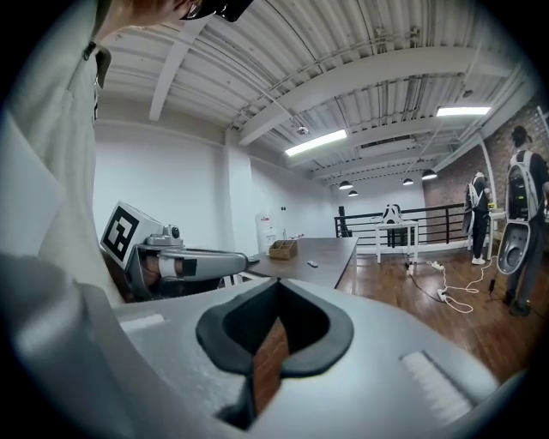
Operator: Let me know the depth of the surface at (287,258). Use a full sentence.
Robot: As far as I can tell, the surface at (287,258) is 3.2 ft from the camera.
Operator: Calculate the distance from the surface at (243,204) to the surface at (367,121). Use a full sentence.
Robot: The estimated distance from the surface at (367,121) to the surface at (243,204) is 10.6 ft.
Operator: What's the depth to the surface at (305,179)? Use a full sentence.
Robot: Along the camera's viewing axis, the surface at (305,179) is 16.1 ft out.
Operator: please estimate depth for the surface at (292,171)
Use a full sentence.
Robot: As far as I can tell, the surface at (292,171) is 13.9 ft from the camera.
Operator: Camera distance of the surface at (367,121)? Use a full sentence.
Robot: Seen from the camera, the surface at (367,121) lies at a depth of 7.0 ft.
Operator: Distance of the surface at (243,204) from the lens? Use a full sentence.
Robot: The surface at (243,204) sits 7.8 ft from the camera.
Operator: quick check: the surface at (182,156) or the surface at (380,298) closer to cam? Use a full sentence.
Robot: Of the surface at (380,298) and the surface at (182,156), the one nearer the lens is the surface at (380,298).
